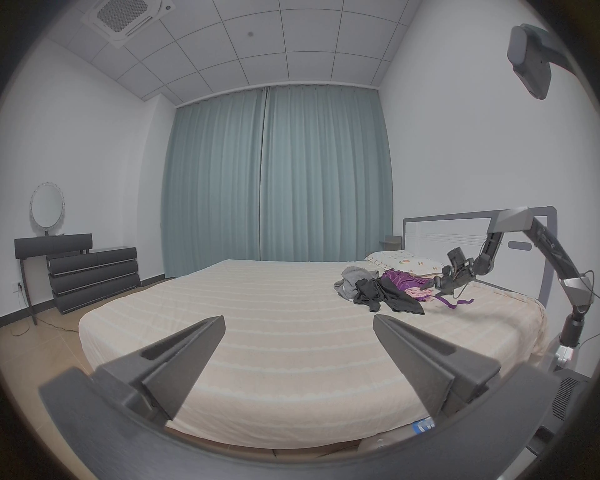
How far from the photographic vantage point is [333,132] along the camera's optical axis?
1.852 m

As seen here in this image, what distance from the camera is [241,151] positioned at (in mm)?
1902

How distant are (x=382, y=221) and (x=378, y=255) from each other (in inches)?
26.69

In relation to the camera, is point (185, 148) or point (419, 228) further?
point (185, 148)

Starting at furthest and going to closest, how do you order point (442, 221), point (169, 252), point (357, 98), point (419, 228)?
1. point (169, 252)
2. point (357, 98)
3. point (419, 228)
4. point (442, 221)

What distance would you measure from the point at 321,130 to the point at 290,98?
70.1 cm

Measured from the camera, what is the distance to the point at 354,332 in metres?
0.465

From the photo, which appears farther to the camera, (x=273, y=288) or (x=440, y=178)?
(x=440, y=178)

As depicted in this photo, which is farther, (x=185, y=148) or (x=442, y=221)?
(x=185, y=148)

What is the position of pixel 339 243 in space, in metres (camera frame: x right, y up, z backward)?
(0.483, -0.039, -1.946)

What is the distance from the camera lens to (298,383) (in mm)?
280

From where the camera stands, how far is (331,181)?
1.897 meters

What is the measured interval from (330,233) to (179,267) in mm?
2206

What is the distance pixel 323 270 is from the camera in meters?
1.286

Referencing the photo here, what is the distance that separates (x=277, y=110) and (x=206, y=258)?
224.6cm

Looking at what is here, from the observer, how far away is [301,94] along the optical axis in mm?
1827

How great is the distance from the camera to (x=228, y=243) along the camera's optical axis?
6.517 ft

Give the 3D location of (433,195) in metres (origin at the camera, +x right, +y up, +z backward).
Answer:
(1.177, 0.389, -1.148)

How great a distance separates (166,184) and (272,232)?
187.2cm

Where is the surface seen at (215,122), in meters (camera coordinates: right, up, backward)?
(-1.237, 1.722, -1.891)

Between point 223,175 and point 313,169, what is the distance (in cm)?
116.6

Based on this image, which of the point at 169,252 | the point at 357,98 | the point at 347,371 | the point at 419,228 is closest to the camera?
the point at 347,371

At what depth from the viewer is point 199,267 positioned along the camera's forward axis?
6.683ft
